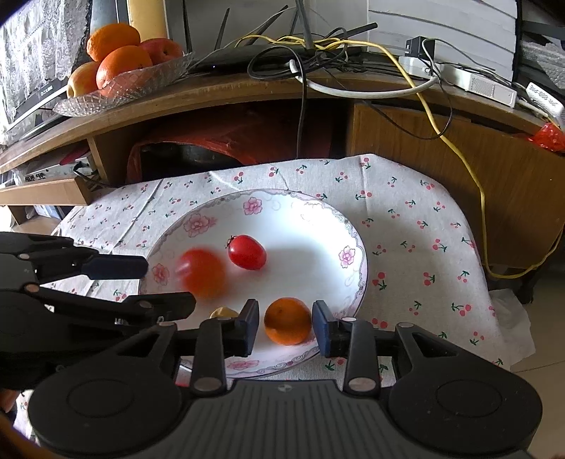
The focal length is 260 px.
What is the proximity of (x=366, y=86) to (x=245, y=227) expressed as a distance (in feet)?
0.674

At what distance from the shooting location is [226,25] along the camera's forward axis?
1.480ft

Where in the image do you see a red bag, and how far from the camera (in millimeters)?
(230,141), 356 millimeters

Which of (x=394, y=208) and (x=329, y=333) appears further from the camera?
(x=394, y=208)

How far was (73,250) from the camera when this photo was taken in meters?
0.135

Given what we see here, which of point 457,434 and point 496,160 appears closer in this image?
point 457,434

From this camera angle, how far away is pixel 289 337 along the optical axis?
0.524ft

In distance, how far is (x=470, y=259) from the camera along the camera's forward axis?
204 mm

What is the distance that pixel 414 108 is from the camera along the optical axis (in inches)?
10.05

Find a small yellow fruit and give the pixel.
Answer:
[222, 313]

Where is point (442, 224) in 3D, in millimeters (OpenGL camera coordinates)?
(167, 22, -241)

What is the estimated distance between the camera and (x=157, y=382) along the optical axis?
2.04 inches

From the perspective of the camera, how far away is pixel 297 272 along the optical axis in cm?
21.9

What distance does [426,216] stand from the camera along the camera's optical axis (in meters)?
0.251

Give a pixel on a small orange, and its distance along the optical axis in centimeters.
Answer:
[288,321], 16.1 centimeters

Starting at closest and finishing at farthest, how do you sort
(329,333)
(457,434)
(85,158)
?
(457,434)
(329,333)
(85,158)

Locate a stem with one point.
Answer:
(230, 242)

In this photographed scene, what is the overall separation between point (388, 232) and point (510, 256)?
0.300m

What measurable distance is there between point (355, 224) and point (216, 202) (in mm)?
141

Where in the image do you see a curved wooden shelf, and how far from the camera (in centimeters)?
(247, 95), 26.5 centimeters

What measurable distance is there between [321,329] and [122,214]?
1.088ft

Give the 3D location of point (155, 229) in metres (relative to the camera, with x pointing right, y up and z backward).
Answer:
(-0.155, 0.019, -0.290)
